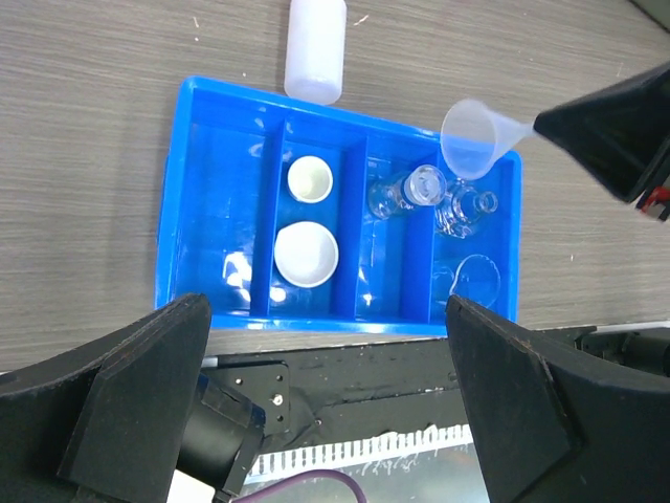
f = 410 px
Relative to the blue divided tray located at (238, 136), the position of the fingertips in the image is lower.
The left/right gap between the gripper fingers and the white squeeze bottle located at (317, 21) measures 1.2 cm to the left.
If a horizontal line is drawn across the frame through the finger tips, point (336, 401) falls below it.
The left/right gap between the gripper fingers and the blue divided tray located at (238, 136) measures 9.3 cm to the left.
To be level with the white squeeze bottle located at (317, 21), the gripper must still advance 34.7 cm.
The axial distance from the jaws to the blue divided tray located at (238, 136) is 27.6 cm.
